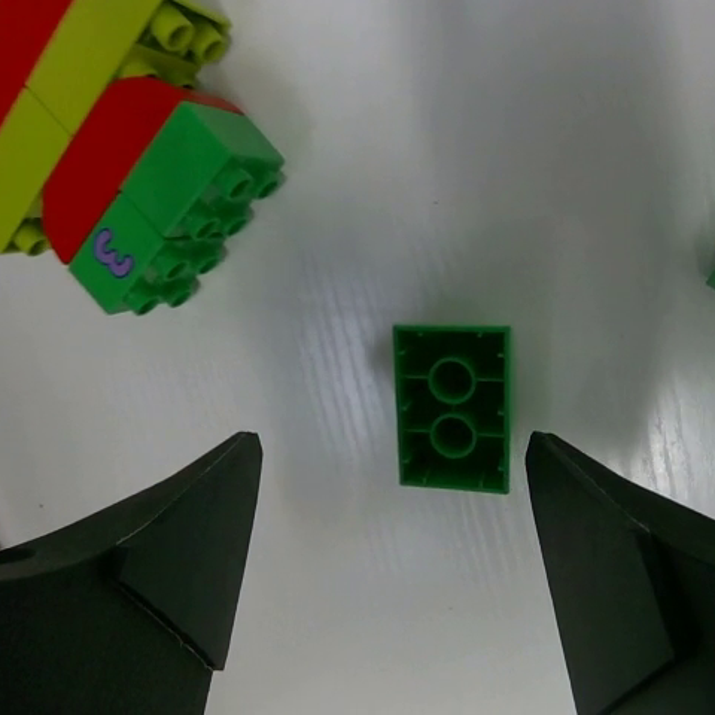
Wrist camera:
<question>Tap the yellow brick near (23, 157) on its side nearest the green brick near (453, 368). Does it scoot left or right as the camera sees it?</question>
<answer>left</answer>
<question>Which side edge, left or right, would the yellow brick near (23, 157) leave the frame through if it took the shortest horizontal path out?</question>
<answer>left</answer>
